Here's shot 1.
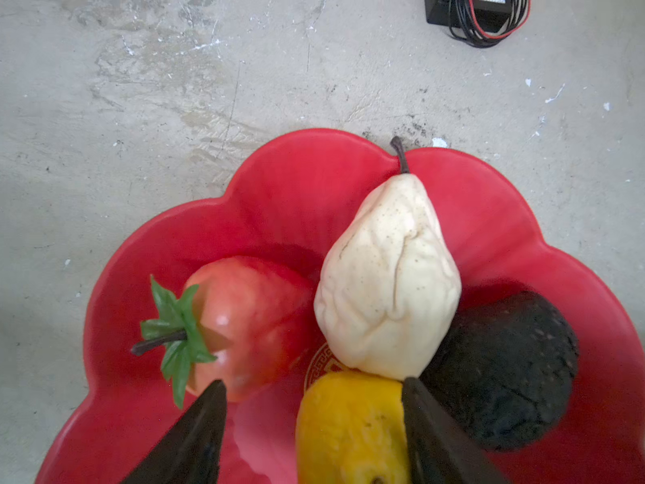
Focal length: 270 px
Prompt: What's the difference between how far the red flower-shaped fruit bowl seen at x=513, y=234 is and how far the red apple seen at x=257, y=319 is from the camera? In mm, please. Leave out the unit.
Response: 36

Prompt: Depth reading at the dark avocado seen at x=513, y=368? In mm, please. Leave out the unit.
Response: 116

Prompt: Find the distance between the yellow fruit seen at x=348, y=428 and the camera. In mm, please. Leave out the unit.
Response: 90

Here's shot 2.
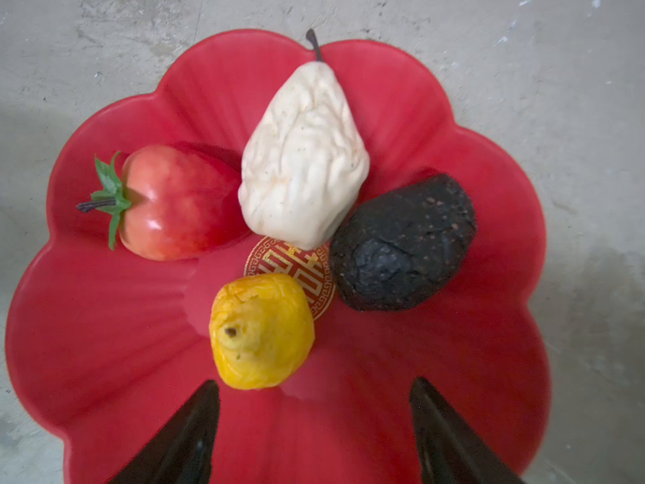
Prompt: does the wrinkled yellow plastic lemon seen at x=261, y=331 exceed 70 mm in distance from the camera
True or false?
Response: true

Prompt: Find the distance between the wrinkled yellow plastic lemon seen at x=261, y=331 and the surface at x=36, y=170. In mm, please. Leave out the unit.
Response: 212

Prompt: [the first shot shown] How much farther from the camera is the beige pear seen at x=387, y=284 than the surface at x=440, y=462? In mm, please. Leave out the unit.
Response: 41

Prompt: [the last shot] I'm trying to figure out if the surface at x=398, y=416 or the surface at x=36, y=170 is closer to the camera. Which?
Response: surface at x=398, y=416

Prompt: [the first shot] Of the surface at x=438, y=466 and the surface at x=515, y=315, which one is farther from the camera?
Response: surface at x=515, y=315

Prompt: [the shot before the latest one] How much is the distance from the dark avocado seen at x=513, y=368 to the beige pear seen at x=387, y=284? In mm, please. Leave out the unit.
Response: 63

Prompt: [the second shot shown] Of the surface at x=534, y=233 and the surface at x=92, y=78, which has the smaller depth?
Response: surface at x=534, y=233

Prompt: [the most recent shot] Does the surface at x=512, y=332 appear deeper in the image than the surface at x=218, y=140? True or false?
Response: false

